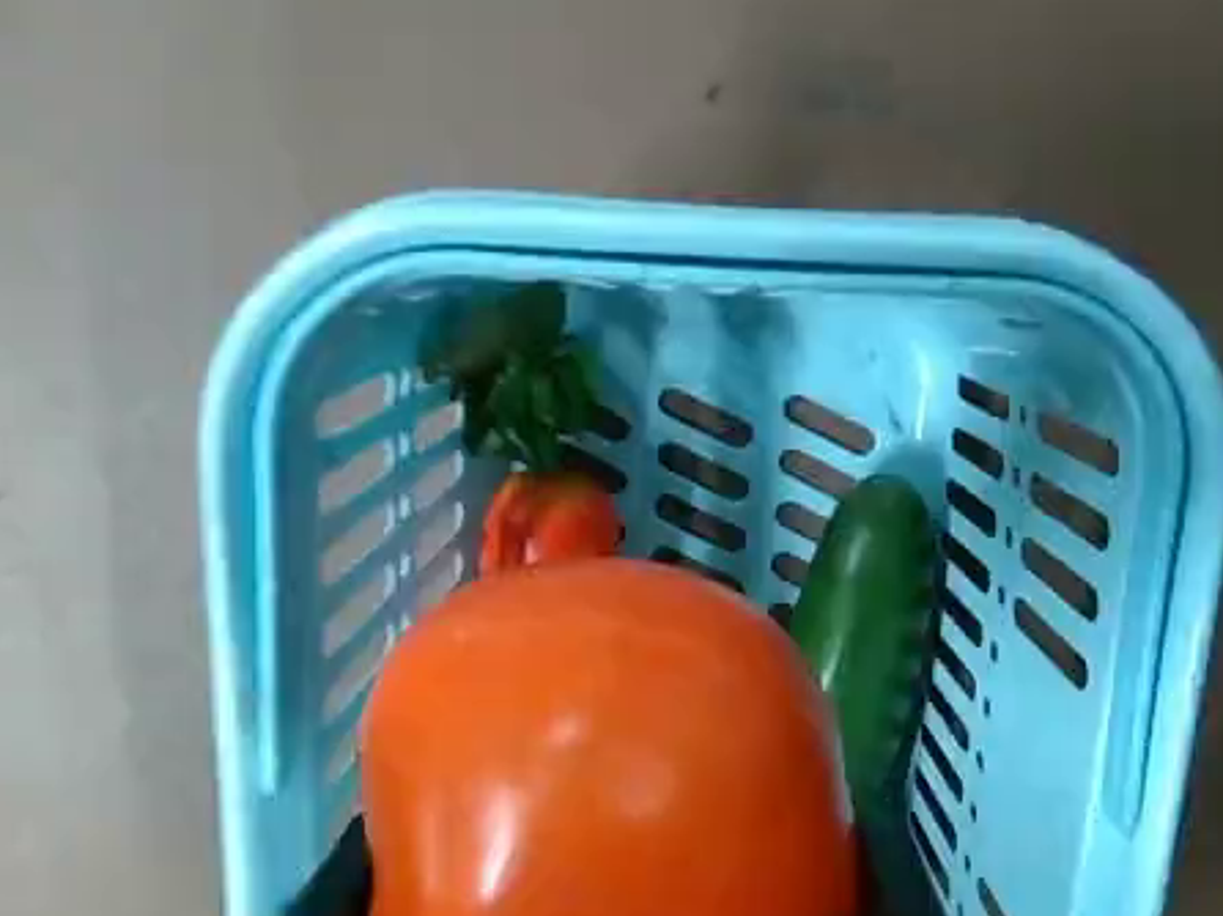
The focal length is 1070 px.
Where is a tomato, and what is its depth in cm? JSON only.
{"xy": [615, 843], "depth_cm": 11.7}
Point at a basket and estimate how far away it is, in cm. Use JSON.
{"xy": [791, 355], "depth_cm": 35.0}
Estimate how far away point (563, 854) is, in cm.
11.6
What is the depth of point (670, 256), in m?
0.195
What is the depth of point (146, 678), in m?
0.374
